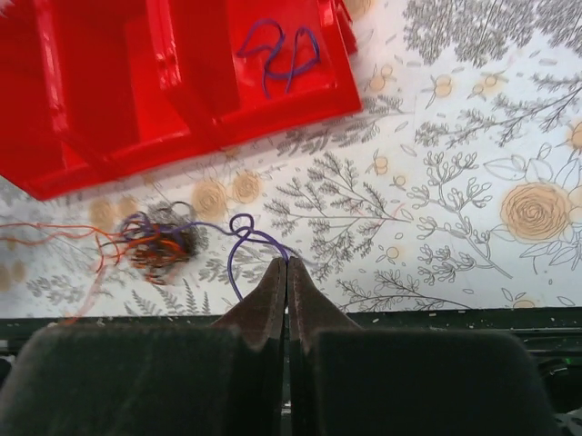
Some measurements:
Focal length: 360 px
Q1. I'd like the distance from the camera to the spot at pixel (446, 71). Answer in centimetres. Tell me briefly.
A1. Close to 25.0 cm.

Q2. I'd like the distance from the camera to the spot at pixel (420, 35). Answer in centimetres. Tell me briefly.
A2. Close to 25.6 cm.

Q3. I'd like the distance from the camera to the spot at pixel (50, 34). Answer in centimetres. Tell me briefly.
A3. Close to 29.5 cm.

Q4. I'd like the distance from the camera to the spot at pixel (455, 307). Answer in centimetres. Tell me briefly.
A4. Close to 25.7 cm.

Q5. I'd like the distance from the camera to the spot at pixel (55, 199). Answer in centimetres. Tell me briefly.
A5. Close to 42.5 cm.

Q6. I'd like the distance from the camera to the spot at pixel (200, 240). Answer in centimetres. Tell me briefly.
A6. Close to 34.3 cm.

